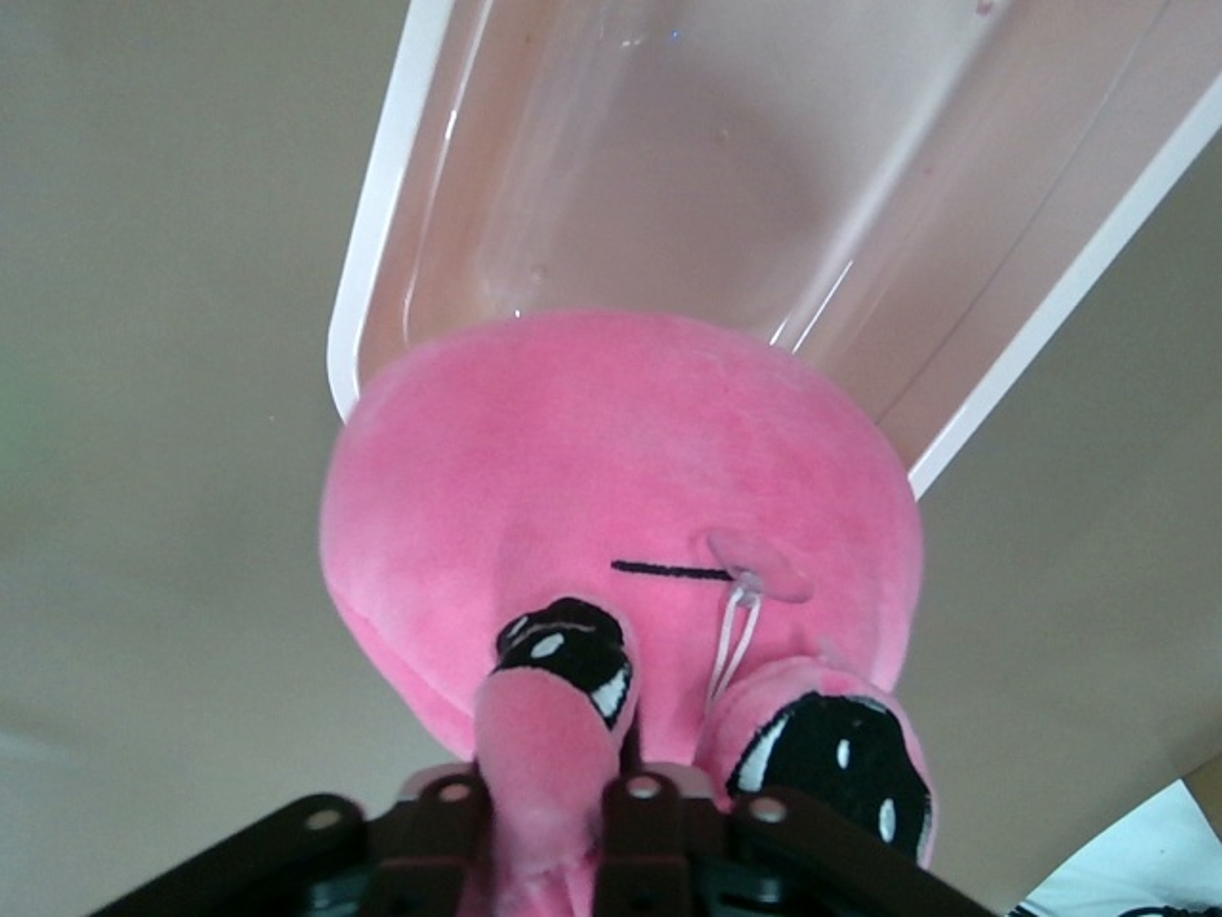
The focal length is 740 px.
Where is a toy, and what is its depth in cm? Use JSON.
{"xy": [617, 533], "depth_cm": 17.8}
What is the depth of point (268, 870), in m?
0.10
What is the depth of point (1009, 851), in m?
0.64
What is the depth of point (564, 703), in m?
0.13
